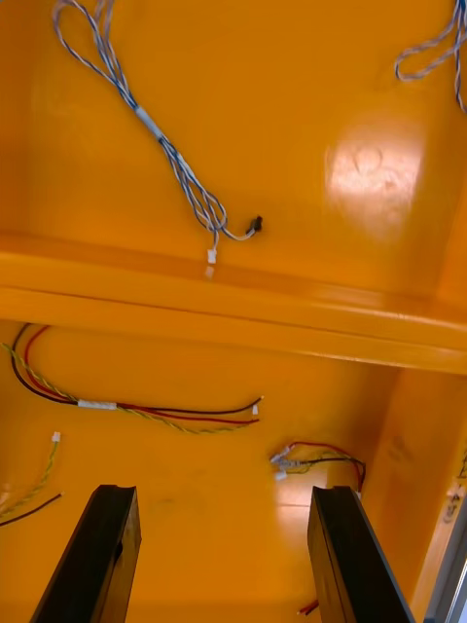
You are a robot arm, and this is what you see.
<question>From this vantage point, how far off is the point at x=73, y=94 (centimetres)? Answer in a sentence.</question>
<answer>From where the picture was taken, the point at x=73, y=94 is about 21.4 cm away.</answer>
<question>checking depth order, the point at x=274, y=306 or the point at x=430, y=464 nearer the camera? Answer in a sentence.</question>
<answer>Depth-wise, of the point at x=274, y=306 and the point at x=430, y=464, the nearer is the point at x=274, y=306.</answer>
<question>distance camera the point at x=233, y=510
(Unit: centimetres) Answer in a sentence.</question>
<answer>The distance from the camera to the point at x=233, y=510 comes out to 28.9 cm.</answer>
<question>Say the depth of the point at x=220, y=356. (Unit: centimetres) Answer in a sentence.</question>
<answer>The distance from the camera to the point at x=220, y=356 is 26.2 cm.</answer>
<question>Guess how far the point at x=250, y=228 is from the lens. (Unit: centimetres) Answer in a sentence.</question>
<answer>The estimated depth of the point at x=250, y=228 from the camera is 24.1 cm.</answer>
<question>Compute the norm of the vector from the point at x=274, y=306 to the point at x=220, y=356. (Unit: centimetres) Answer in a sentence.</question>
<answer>Taking depth into account, the point at x=274, y=306 and the point at x=220, y=356 are 8.1 cm apart.</answer>
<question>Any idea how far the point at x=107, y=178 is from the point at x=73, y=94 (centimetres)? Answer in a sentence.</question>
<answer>Measured point to point, the point at x=107, y=178 and the point at x=73, y=94 are 4.8 cm apart.</answer>
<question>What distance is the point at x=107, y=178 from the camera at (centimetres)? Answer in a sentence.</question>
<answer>The point at x=107, y=178 is at a depth of 22.6 cm.</answer>
